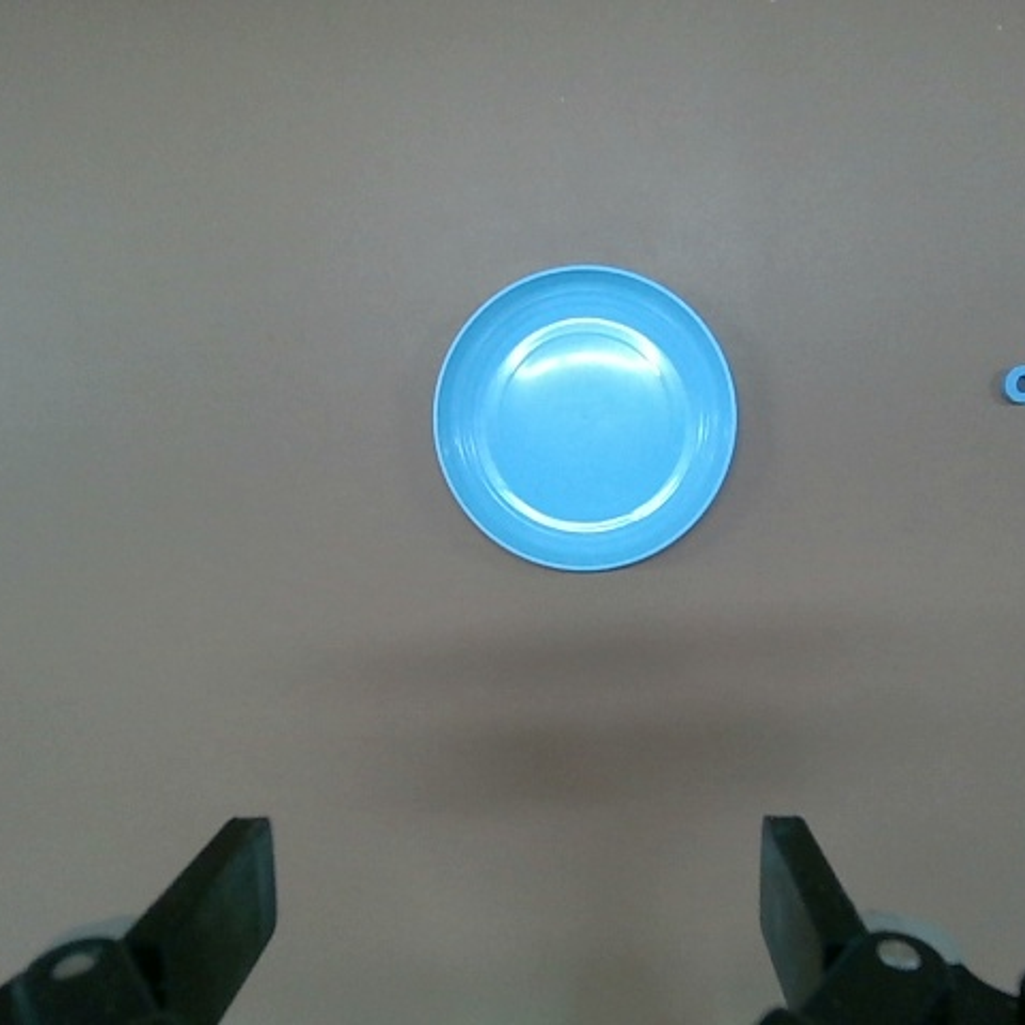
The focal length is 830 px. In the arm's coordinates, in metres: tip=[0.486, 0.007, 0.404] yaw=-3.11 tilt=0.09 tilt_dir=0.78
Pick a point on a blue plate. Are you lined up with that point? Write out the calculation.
Blue plate: at (588, 396)
Spot straight below the gripper: (596, 526)
Gap right in the image ≈ -0.004 m
Gap up in the image ≈ 0.087 m
Image right, in the arm's axes = (cos(yaw), sin(yaw)) = (cos(-3.11), sin(-3.11)) = (-1.000, -0.032)
Image up, in the arm's axes = (-sin(yaw), cos(yaw)) = (0.032, -1.000)
Move = gap right * image right + gap up * image up = -0.004 * (-1.000, -0.032) + 0.087 * (0.032, -1.000) = (0.007, -0.087) m
Target = tip + move = (0.486, 0.007) + (0.007, -0.087) = (0.493, -0.080) m
Distance to move = sqrt(0.007^2 + (-0.087)^2) = 0.087 m
Lined up (within 0.02 m)? 0.087 >= 0.02, so no
